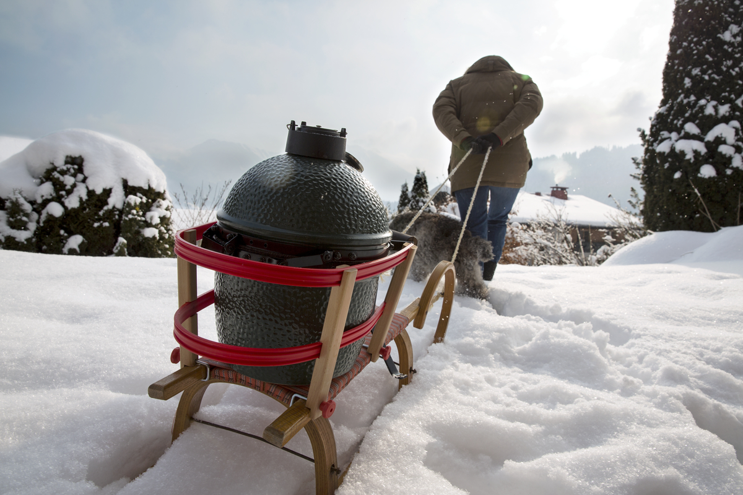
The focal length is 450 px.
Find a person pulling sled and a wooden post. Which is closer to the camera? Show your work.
Person pulling sled: at (480, 131), depth ≈ 305.6 cm
Wooden post: at (330, 342), depth ≈ 98.9 cm
Comparison: 98.9 < 305.6
Closer: wooden post
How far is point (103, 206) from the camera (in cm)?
354.8
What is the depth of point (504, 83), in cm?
300.0
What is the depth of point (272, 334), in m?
1.059
